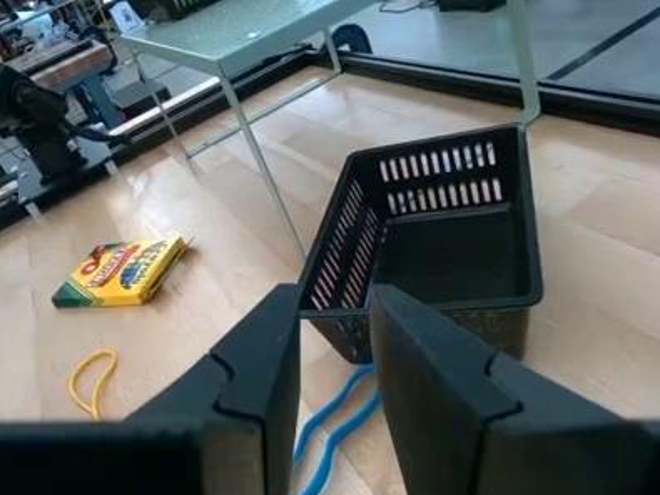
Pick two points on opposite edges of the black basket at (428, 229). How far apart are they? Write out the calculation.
Actual span ≈ 11.3 cm
Edge pixels: (313, 248), (536, 240)
Span in pixels = √((536 − 313)² + (248 − 240)²) = 223 px
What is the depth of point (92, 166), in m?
0.675
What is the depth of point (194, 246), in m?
0.458
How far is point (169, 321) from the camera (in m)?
0.382
